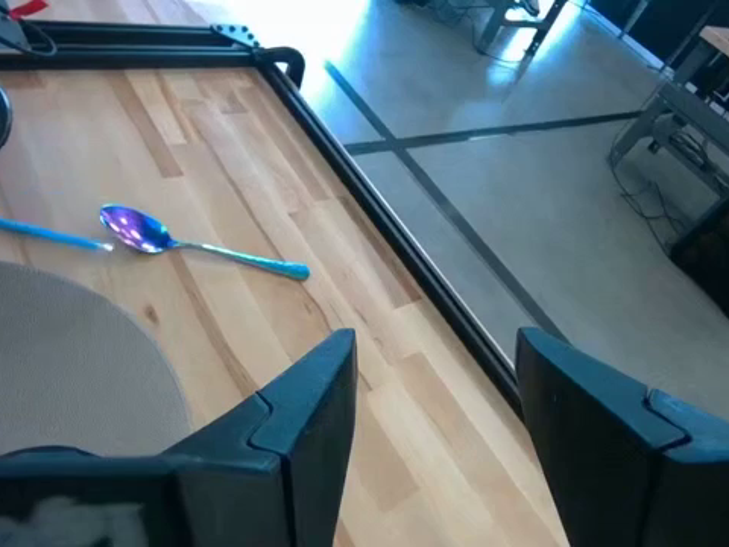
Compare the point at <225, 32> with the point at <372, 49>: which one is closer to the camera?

The point at <225, 32>.

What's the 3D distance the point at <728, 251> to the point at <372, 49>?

About 2.13 m.

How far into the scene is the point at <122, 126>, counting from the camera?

About 0.59 m.

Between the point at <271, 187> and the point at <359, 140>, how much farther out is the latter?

About 1.62 m.

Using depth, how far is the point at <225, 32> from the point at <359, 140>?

About 1.51 m.

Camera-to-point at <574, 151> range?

About 2.82 m.

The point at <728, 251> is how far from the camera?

About 2.20 m.

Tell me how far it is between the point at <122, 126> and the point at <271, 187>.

About 0.18 m.

